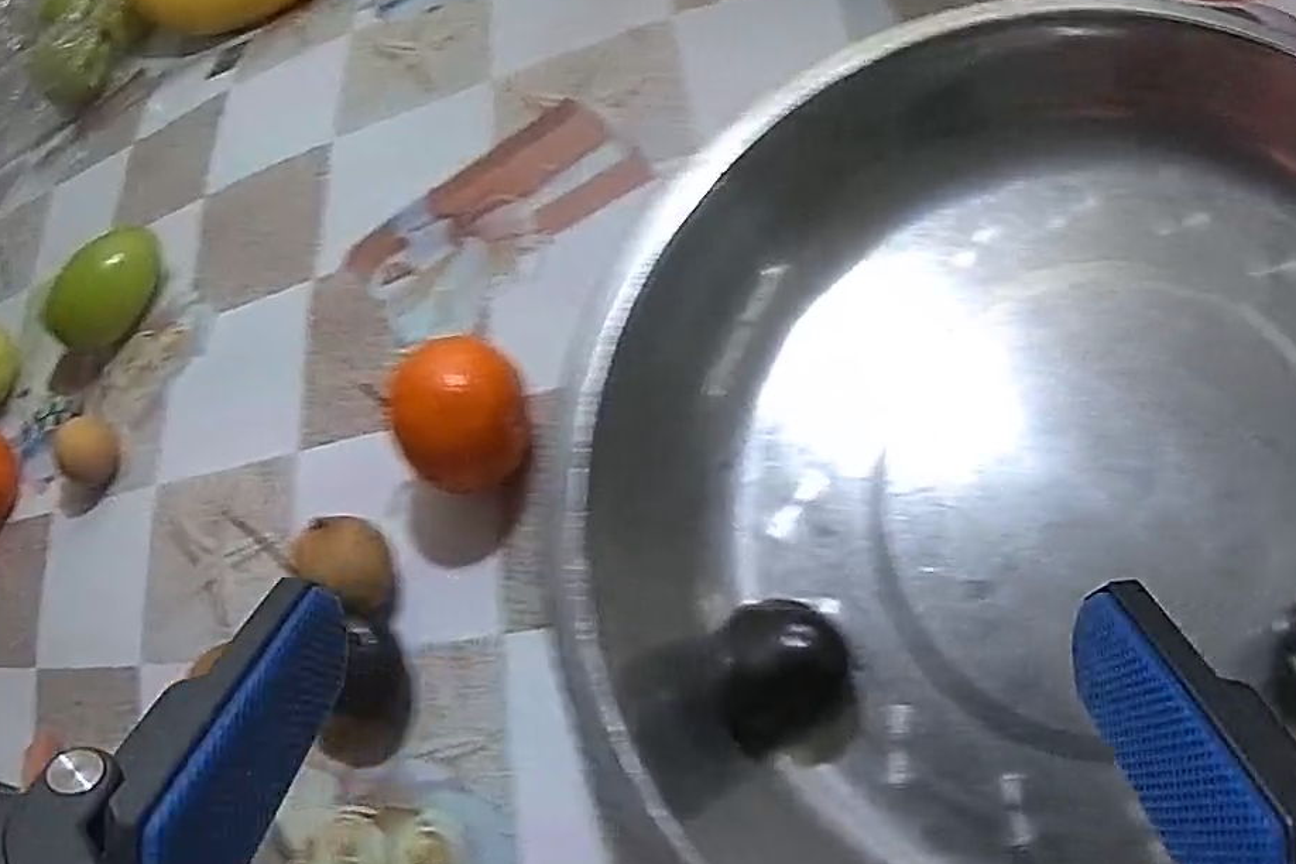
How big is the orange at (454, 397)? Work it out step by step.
Actual size ≈ 3.6 cm
Edges: (443, 338), (474, 493)
Size in pixels = √((474 - 443)² + (493 - 338)²) = 158 px
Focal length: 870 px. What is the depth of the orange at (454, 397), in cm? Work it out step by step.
Depth = focal length · actual size / size in pixels = 870 · 3.6 / 158 = 19.8 cm
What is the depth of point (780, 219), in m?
0.20
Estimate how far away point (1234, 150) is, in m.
0.19
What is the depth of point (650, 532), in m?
0.17
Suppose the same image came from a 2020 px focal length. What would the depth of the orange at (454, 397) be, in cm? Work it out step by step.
Depth = focal length · actual size / size in pixels = 2020 · 3.6 / 158 = 46.0 cm
